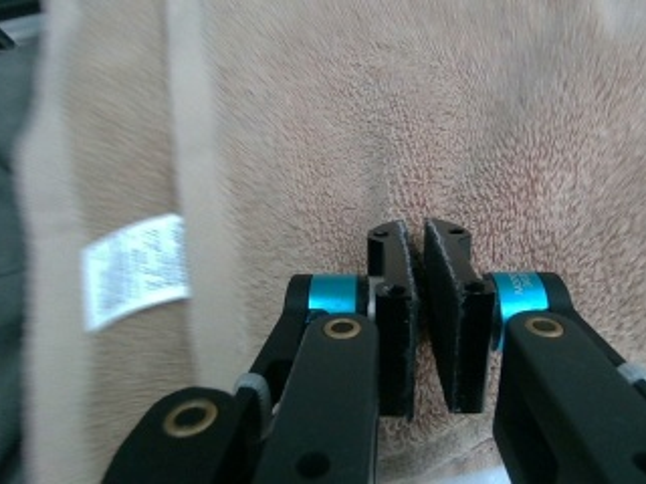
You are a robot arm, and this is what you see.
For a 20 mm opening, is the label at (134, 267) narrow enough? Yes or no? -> no
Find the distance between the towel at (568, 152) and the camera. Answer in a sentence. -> Along the camera's viewing axis, the towel at (568, 152) is 16.5 cm out.
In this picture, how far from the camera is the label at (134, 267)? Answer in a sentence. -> In camera coordinates, the label at (134, 267) has a depth of 15.0 cm.
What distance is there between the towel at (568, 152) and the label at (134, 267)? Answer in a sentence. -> In the real scene, the towel at (568, 152) and the label at (134, 267) are separated by 16.2 cm, point to point.
